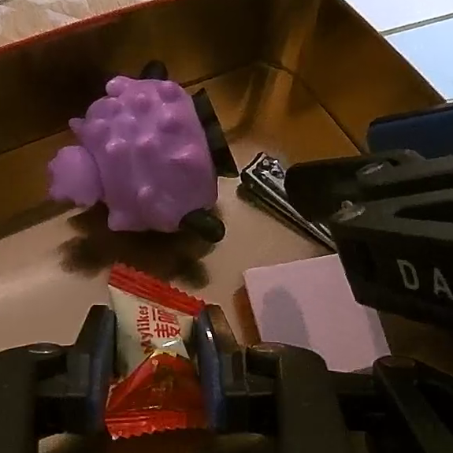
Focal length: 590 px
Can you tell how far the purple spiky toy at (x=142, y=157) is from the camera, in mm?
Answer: ~173 mm
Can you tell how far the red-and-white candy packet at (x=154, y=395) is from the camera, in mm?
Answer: ~129 mm
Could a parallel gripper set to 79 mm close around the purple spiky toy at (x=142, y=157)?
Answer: Yep
